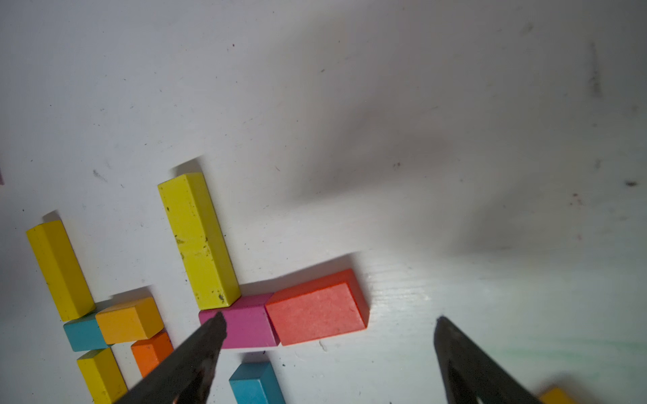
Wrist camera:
To fit around the lime-yellow block located at (185, 192), the fingers should spread 0.031 m.
Measured end to end, the lime-yellow block located at (185, 192) is approximately 0.087 m.
From the camera's viewpoint, the closer of the orange block located at (151, 351) and the magenta block located at (250, 329) is the magenta block.
The image puts the teal block located at (252, 380) at a depth of 0.159 m.
By my estimate, the lime-yellow block located at (185, 192) is 0.148 m from the camera.
